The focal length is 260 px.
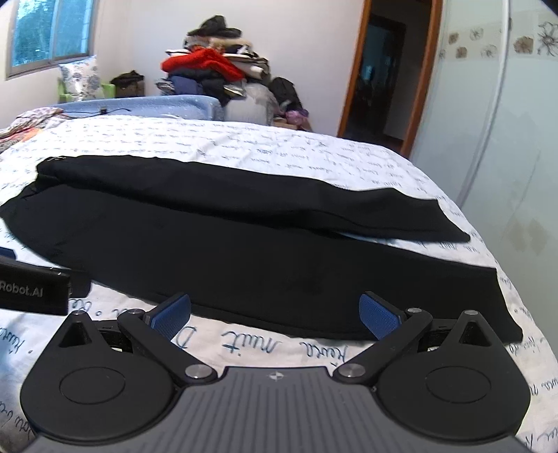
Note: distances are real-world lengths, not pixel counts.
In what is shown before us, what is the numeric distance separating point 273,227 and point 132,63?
3.136 m

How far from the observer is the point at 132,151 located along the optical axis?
500 mm

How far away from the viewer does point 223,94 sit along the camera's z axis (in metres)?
1.936

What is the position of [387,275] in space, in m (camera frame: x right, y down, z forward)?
(0.125, 0.045, 0.273)

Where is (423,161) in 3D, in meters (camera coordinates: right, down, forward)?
(0.818, -0.411, 1.253)

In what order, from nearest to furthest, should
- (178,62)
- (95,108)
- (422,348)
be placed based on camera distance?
1. (422,348)
2. (95,108)
3. (178,62)

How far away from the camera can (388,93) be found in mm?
2916

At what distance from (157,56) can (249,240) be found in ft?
9.757

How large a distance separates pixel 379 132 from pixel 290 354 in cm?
372.2

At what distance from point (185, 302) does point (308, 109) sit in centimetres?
275.4

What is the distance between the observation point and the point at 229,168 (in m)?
0.442

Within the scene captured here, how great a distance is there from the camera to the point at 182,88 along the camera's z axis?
71.16 inches

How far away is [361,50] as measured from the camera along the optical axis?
205.0cm

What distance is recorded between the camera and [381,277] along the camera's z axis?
26.9 centimetres

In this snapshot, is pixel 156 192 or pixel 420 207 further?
pixel 420 207

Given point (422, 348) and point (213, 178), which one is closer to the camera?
point (422, 348)

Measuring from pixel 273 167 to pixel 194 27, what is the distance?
265.2 cm

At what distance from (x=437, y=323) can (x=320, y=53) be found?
9.151ft

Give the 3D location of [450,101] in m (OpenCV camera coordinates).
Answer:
(0.858, -0.662, 0.951)

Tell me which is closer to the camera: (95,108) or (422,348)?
(422,348)

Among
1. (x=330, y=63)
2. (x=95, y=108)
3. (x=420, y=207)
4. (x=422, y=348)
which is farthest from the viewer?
(x=330, y=63)

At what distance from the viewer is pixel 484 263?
31.4 cm

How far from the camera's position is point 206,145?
21.98 inches
